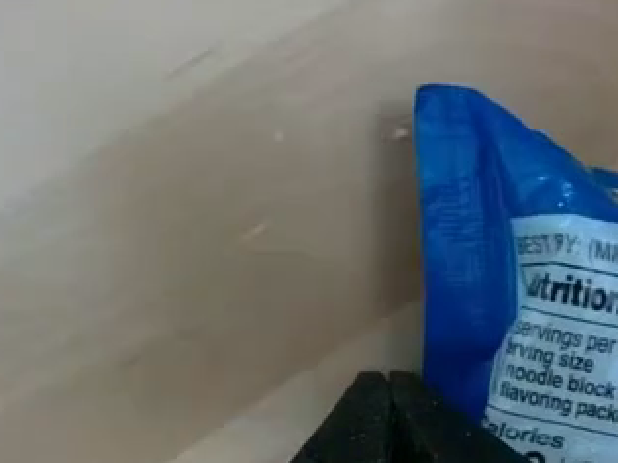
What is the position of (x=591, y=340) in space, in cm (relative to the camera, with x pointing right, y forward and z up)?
(3.9, 8.6, -1.5)

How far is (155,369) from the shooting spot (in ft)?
0.306

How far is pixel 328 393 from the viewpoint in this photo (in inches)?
3.93

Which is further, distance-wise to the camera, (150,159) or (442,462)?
(150,159)

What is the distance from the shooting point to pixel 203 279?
0.094 meters

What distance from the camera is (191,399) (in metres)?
0.095

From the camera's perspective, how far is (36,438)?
9.0 cm

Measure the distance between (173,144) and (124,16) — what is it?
0.018m

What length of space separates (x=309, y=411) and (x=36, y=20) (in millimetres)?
68

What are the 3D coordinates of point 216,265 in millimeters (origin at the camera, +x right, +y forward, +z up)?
(-14, 95, -5)

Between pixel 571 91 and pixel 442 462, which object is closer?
pixel 442 462

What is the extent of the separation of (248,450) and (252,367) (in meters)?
0.013

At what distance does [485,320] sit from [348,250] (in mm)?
23

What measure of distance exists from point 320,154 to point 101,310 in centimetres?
3.9

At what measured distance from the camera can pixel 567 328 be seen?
0.087 meters

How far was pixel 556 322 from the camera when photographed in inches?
3.43

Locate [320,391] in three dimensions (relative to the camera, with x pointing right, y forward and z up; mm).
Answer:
(2, 99, -25)

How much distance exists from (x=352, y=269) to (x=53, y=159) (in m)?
0.046

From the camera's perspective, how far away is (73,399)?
0.091 meters

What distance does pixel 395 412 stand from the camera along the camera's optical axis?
0.086 meters
